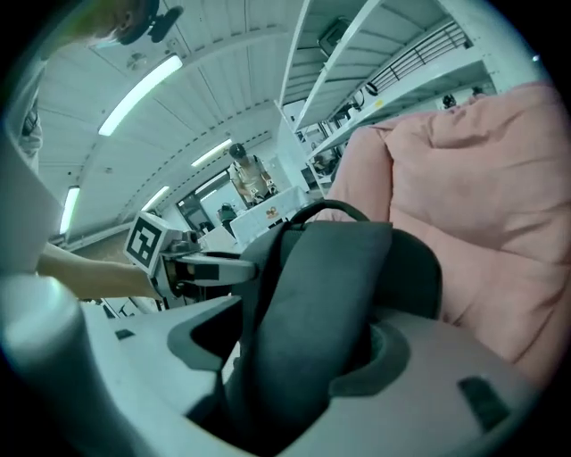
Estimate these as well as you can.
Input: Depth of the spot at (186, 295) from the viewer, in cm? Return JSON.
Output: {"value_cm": 15.7}
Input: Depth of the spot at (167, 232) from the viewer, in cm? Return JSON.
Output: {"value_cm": 13.9}
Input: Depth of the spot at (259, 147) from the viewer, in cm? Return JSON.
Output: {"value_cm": 416.1}
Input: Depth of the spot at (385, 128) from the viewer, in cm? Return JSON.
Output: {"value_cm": 24.5}
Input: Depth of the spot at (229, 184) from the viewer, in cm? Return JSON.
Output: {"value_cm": 445.7}
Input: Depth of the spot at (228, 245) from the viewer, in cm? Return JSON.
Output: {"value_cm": 272.5}
